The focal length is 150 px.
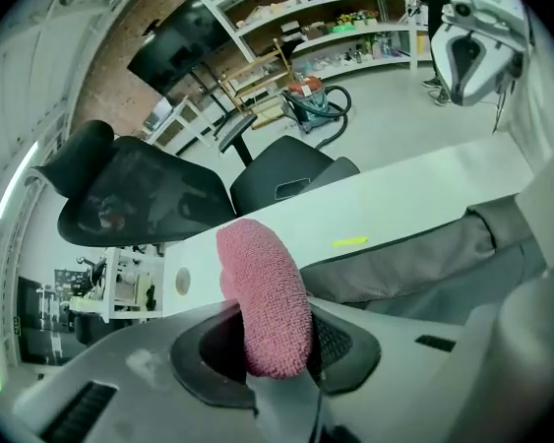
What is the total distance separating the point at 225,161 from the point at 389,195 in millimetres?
1861

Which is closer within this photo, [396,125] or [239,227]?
[239,227]

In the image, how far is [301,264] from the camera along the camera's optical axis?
0.18 m

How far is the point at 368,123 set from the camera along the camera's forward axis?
1016mm

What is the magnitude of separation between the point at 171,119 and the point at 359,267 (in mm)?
2480

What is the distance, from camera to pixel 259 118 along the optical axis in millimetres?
1545

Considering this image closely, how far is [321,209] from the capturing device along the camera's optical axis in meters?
0.19

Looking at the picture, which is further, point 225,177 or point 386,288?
point 225,177

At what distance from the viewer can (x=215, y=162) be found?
1817 mm

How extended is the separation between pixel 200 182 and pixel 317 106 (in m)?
1.14

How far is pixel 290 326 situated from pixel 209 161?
2.26 m

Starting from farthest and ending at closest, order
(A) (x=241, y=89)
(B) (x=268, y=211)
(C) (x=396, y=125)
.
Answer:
(A) (x=241, y=89), (C) (x=396, y=125), (B) (x=268, y=211)

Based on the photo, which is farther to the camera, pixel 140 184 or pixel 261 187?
pixel 261 187

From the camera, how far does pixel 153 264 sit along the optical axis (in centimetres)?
176.3

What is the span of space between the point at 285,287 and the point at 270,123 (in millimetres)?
1895

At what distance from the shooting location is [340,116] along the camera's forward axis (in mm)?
1152

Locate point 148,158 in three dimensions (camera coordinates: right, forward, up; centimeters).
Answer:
(-43.5, 38.6, 22.0)

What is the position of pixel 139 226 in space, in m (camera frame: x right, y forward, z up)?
(-0.277, 0.234, -0.010)

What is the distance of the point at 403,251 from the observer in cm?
10.2

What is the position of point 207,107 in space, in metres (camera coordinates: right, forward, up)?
(-1.116, 1.947, 1.866)

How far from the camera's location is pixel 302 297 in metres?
0.08

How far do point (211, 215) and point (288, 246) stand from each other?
0.33 metres

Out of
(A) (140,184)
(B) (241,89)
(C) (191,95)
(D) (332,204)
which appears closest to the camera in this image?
(D) (332,204)
